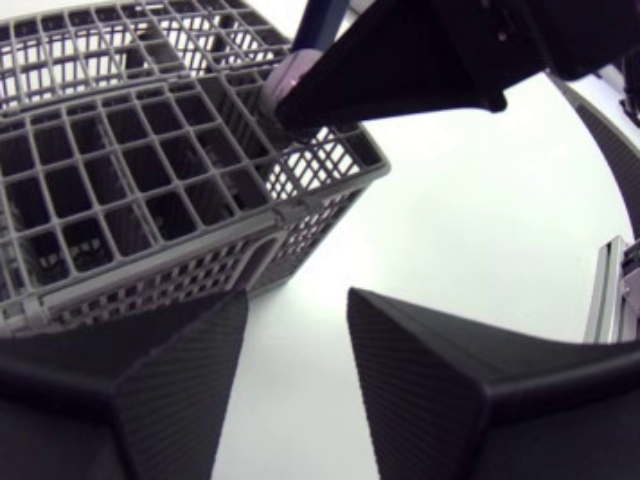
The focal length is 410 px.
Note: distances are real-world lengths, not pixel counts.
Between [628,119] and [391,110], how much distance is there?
1.556m

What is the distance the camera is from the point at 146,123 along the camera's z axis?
5.35 inches

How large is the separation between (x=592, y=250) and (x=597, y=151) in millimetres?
366

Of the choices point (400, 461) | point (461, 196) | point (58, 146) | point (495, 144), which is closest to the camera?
point (400, 461)

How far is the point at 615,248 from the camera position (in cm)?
43.9

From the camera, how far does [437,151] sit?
0.417m

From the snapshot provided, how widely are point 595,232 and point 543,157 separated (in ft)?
0.459

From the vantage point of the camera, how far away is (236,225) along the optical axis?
5.14 inches

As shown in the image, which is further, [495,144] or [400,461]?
[495,144]

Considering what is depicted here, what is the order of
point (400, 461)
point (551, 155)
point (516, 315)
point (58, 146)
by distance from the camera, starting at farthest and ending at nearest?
point (551, 155)
point (516, 315)
point (58, 146)
point (400, 461)

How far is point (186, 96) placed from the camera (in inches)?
5.85

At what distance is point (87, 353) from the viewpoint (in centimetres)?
4.6

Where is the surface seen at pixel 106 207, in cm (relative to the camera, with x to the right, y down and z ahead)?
(-6.5, -0.9, 11.2)

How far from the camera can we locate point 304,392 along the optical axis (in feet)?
0.760

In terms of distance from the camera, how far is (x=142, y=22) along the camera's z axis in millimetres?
167

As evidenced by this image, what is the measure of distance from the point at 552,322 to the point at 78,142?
413 millimetres

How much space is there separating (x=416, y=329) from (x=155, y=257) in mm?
79

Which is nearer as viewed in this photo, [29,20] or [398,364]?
[398,364]

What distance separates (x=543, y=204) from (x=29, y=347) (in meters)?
0.535

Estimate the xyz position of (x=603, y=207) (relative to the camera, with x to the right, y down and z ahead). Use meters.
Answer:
(0.475, -0.039, 0.562)

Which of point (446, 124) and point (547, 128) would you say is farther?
point (547, 128)

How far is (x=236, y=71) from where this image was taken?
0.166 m

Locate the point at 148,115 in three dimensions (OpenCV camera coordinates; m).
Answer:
(-0.066, -0.046, 0.141)
